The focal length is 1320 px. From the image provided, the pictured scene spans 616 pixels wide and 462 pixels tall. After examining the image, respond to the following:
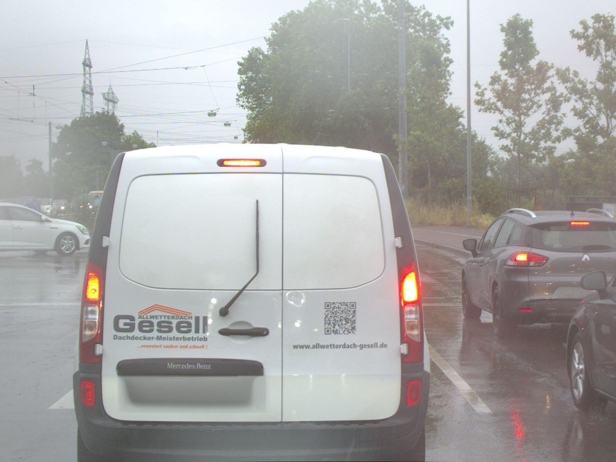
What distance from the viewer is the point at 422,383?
622cm

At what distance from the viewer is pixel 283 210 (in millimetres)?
6194

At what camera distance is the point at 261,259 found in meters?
6.17

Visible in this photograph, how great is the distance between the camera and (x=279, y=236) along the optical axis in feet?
20.3

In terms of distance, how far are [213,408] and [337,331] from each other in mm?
681

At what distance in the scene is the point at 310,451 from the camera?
20.0 feet

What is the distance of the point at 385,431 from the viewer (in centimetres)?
618

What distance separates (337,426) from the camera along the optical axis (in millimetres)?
6180

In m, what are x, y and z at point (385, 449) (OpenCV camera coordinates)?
(0.36, 1.01, 6.10)

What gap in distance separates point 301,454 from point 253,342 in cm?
56

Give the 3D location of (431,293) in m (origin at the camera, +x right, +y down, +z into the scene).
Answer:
(0.59, 0.29, 6.29)

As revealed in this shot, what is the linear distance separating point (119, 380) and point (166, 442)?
363mm

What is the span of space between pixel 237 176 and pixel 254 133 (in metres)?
0.23

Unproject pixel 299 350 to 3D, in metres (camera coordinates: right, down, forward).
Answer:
(-0.04, 0.56, 6.18)

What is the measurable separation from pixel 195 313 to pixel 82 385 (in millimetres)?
627

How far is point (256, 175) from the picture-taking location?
687cm

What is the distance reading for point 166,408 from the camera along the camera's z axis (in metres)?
6.17

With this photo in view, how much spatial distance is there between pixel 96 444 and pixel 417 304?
1860 millimetres
